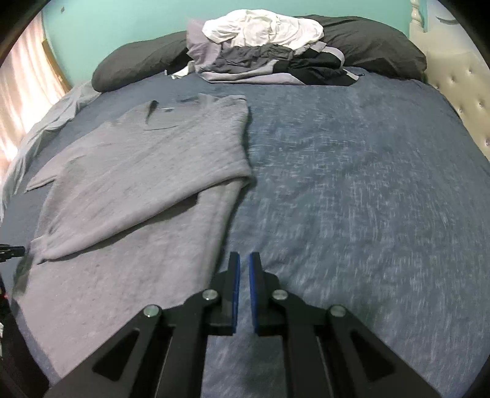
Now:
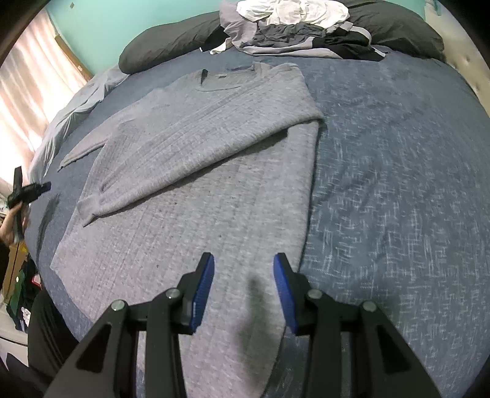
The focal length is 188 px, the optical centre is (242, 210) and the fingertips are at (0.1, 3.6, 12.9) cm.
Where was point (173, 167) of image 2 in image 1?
[98, 226]
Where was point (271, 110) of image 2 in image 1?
[190, 165]
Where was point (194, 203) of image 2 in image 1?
[110, 270]
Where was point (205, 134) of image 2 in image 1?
[126, 191]
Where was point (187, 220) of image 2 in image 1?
[103, 287]
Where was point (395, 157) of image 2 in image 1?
[340, 222]
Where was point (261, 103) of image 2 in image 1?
[186, 153]
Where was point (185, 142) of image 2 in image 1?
[110, 198]
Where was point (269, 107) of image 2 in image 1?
[190, 160]
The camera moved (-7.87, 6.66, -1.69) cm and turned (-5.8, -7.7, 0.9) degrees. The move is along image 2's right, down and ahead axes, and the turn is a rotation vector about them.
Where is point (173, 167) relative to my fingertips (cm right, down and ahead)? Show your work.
Same point in image 1: (98, 226)
Lens distortion: too large to triangulate
Estimated depth: about 24.5 cm
Right of the camera: about -9.6 cm
Down from the camera: about -5.9 cm
Offset = (right, down, depth) - fingertips = (-9.6, -5.9, 24.5) - (0.1, 3.6, 12.9) = (-9.7, -9.5, 11.6) cm
Would the fingertips close on that exact spot? no
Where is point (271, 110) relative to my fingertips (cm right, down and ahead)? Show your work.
Same point in image 1: (190, 165)
Lens distortion: too large to triangulate
Estimated depth: about 24.6 cm
Right of the camera: about 4.2 cm
Down from the camera: about -14.6 cm
Offset = (right, down, depth) - fingertips = (4.2, -14.6, 24.6) - (0.1, 3.6, 12.9) = (4.1, -18.2, 11.7) cm
Would the fingertips close on that exact spot? no
